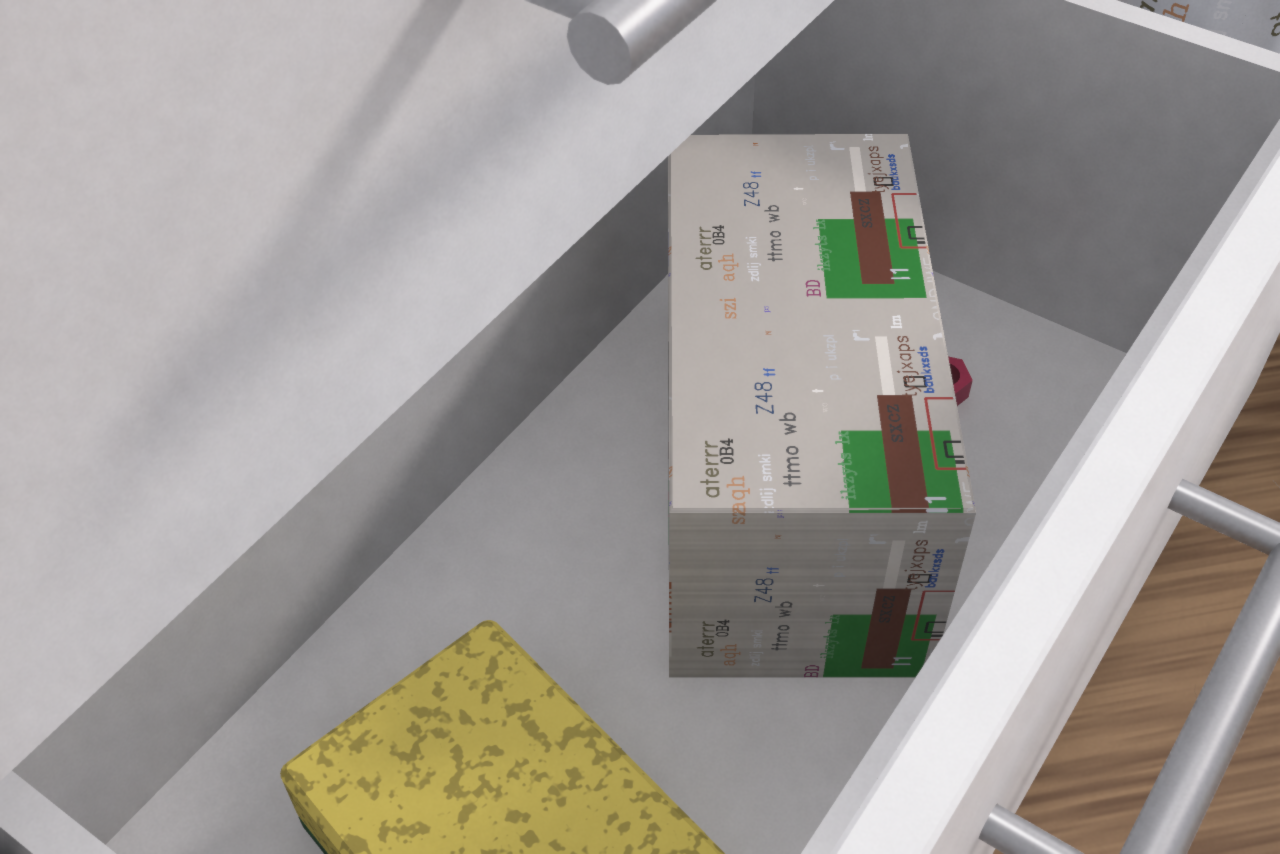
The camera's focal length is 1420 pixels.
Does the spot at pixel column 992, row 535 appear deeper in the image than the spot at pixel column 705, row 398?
Yes.
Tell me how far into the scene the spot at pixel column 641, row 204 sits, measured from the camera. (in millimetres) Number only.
456
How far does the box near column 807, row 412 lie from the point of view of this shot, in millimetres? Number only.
352
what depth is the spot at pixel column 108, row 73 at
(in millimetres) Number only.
165
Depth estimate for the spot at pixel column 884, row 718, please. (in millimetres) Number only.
382
